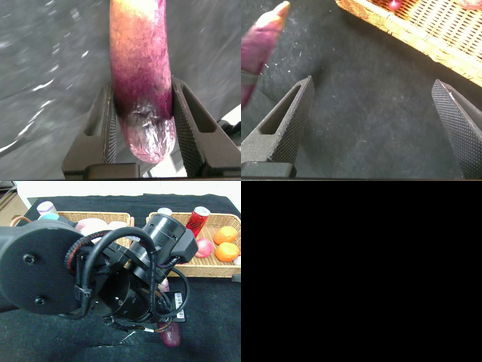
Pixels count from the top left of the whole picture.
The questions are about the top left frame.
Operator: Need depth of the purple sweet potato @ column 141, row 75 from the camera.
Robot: ~3 inches
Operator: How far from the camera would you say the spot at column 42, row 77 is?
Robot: ~7 inches
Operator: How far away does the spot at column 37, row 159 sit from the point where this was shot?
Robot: ~8 inches
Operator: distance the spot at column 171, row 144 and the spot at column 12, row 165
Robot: ~7 inches
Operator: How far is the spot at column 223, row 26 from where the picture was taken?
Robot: ~11 inches
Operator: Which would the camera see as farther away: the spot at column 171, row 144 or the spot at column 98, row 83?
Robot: the spot at column 98, row 83
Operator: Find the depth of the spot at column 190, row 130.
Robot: ~3 inches
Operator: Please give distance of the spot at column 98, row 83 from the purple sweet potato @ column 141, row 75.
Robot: ~5 inches
